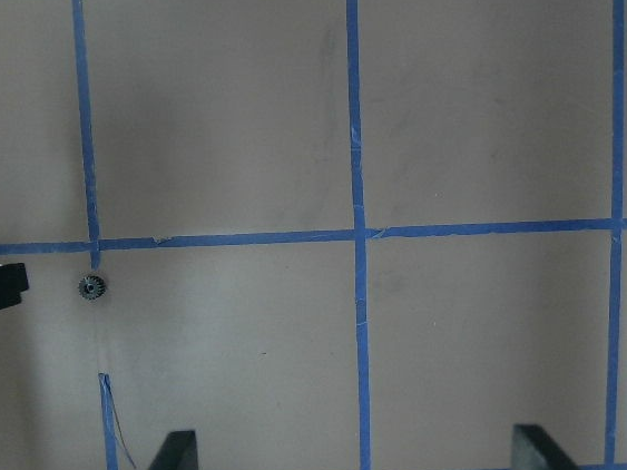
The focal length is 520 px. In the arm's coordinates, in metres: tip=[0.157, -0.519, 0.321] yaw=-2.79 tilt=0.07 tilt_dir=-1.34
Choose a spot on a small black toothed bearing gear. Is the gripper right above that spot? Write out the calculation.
Small black toothed bearing gear: pixel (91, 286)
Spot straight below the gripper: (326, 302)
Gap right in the picture ≈ -0.219 m
Gap up in the picture ≈ 0.019 m
Picture right, in the arm's axes = (cos(yaw), sin(yaw)) = (cos(-2.79), sin(-2.79)) = (-0.939, -0.344)
Picture up, in the arm's axes = (-sin(yaw), cos(yaw)) = (0.344, -0.939)
Move = gap right · picture right + gap up · picture up = -0.219 · (-0.939, -0.344) + 0.019 · (0.344, -0.939) = (0.212, 0.057) m
New position = tip + move = (0.157, -0.519) + (0.212, 0.057) = (0.369, -0.462) m
Length of the move = √(0.212² + 0.057²) = 0.220 m
Lined up (within 0.02 m)? 0.220 ≥ 0.02, so no
